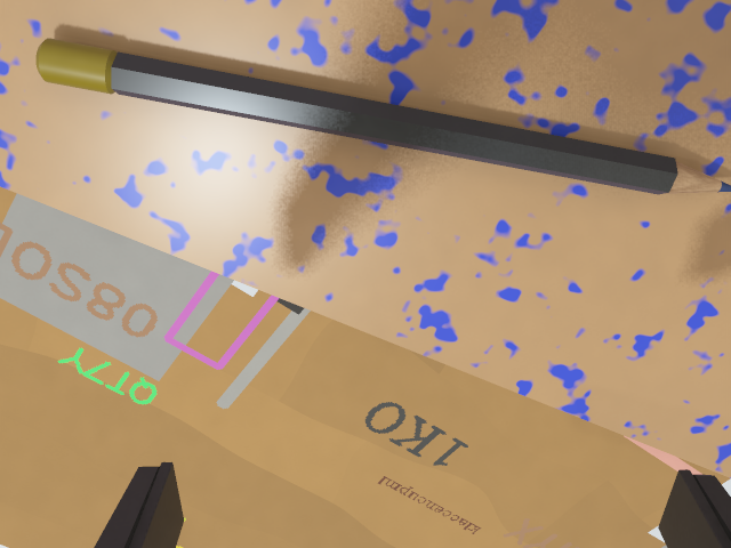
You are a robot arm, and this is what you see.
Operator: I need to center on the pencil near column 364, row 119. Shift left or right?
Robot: left
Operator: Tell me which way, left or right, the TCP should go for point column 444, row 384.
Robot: right
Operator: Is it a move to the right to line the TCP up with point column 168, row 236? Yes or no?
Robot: no
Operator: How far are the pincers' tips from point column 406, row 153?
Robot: ~7 centimetres
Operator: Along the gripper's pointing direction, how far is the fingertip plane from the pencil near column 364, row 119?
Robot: ~5 centimetres
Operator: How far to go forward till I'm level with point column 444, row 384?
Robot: ~6 centimetres
